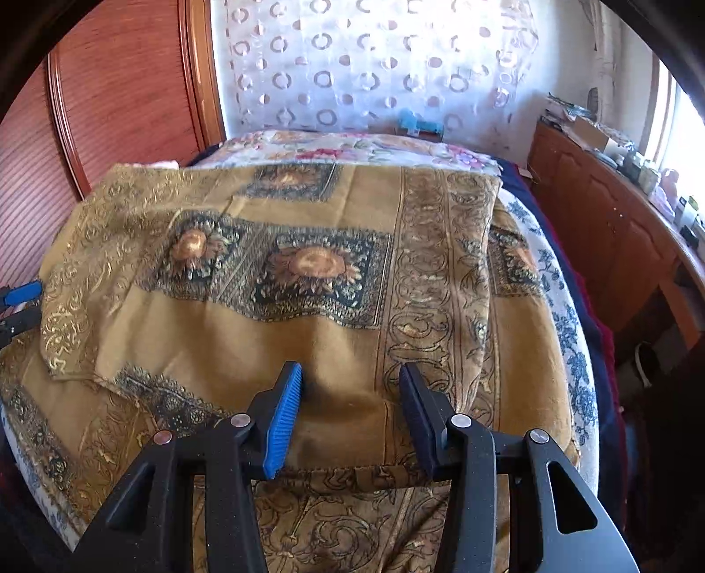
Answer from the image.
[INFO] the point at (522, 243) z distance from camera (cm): 20.5
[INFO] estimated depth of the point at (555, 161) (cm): 118.8
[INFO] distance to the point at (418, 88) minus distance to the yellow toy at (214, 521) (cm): not in the image
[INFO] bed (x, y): (569, 335)
